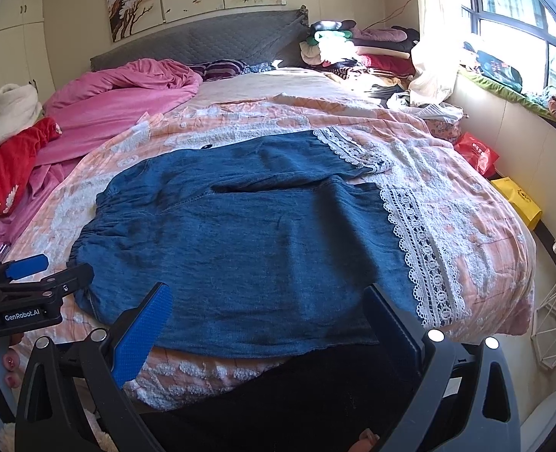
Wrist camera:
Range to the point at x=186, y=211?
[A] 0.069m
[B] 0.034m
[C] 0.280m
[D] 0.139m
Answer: [C]
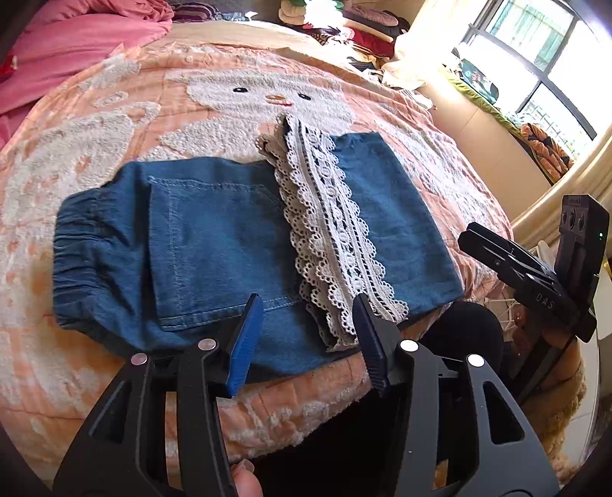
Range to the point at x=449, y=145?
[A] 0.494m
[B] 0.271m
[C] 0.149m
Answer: [A]
